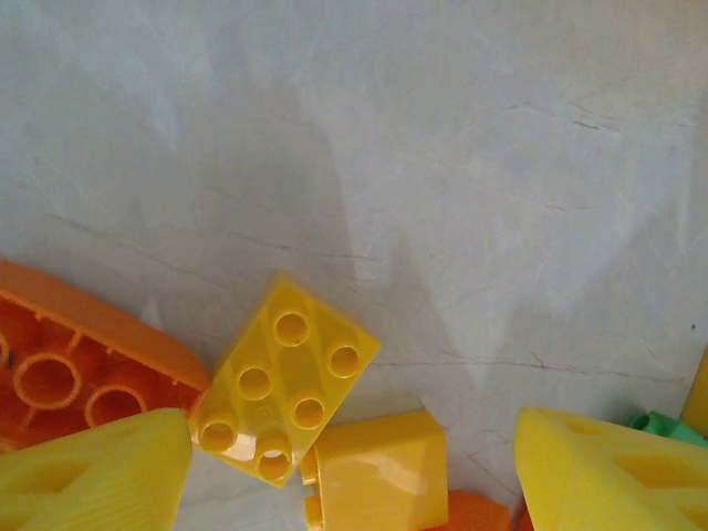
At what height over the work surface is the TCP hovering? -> 4.0 cm
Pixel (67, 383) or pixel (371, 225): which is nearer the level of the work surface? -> Pixel (371, 225)
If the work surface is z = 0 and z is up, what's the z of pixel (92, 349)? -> 1.9 cm
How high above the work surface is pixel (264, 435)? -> 1.8 cm
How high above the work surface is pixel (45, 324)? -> 1.8 cm
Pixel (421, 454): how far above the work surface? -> 1.5 cm
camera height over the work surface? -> 12.4 cm
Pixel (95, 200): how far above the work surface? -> 0.0 cm
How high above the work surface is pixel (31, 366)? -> 2.3 cm
